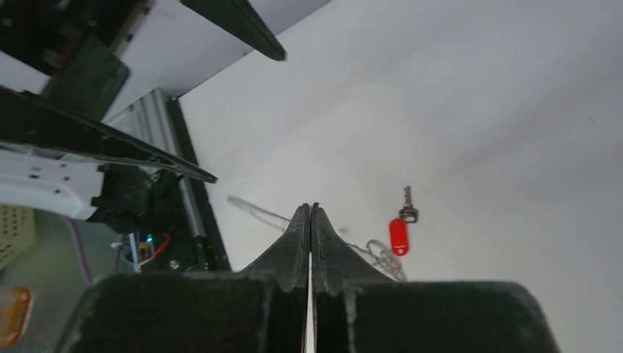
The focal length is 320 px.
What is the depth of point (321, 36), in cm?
59.9
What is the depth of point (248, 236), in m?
0.490
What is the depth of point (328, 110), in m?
0.531
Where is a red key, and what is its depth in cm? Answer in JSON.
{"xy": [399, 234], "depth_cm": 41.8}
